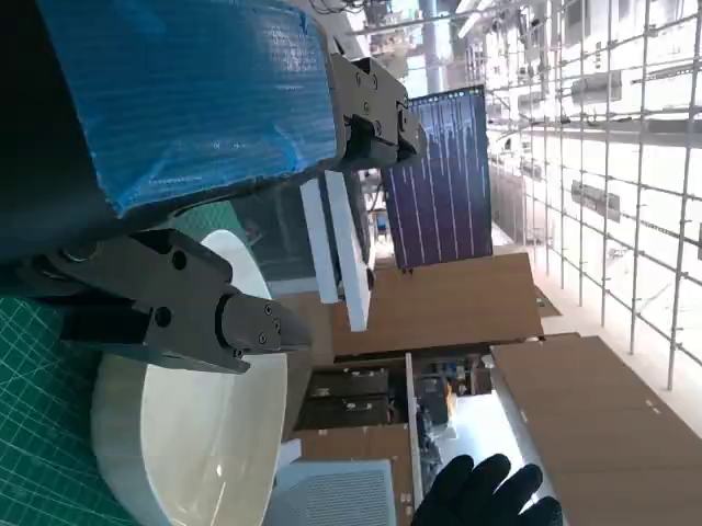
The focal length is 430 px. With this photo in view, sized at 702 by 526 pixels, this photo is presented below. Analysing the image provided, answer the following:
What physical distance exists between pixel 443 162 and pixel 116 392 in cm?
140.3

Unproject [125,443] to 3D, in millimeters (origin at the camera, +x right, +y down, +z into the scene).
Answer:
(-120, 95, 229)

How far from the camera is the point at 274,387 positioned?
463 mm

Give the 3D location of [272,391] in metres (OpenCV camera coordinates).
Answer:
(-0.082, 0.135, 0.459)

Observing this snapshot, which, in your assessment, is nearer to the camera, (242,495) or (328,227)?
(242,495)

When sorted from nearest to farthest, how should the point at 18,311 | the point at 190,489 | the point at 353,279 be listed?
the point at 18,311 → the point at 190,489 → the point at 353,279

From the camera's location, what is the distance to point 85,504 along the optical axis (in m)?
0.239

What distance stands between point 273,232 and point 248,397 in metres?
1.301

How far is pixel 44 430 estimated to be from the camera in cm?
22.0

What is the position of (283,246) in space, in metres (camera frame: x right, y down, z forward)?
(-0.262, -0.079, 1.714)

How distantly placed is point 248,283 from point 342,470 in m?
0.778

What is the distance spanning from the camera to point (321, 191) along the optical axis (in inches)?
56.10

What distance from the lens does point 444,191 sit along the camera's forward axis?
153.6 cm

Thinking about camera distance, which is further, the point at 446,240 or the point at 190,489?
the point at 446,240

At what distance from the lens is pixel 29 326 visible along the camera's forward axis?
0.723ft

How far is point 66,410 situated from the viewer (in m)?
0.236

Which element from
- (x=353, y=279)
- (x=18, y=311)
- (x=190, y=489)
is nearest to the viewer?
(x=18, y=311)

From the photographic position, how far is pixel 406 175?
1.538 metres

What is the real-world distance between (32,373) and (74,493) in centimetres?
7.2

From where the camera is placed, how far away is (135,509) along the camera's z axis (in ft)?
0.772

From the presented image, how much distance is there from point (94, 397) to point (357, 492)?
37.05 inches

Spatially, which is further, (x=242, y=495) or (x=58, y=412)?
(x=242, y=495)

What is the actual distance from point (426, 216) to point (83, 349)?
141.9 centimetres
